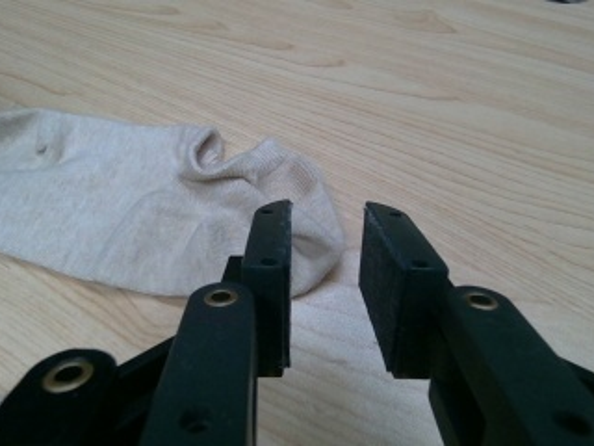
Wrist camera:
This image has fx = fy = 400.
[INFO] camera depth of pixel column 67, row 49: 23.6 cm
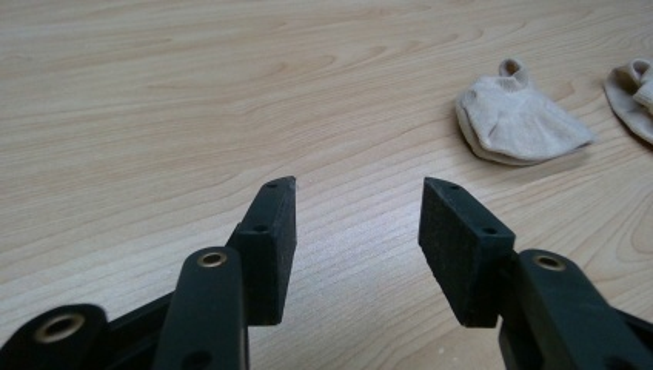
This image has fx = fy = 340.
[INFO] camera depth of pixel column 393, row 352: 14.0 cm
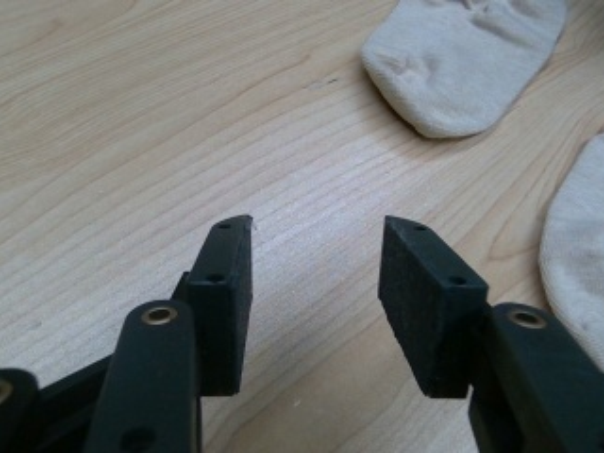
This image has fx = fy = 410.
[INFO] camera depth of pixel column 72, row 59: 19.1 cm
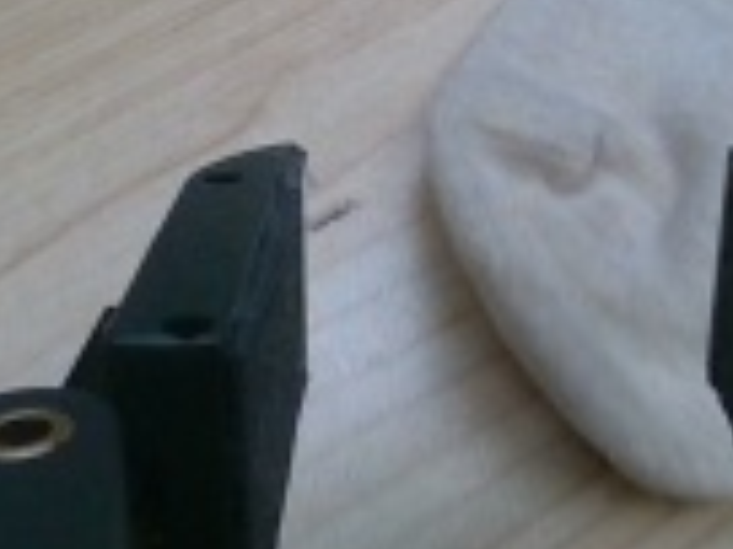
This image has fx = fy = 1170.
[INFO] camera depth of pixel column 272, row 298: 8.6 cm
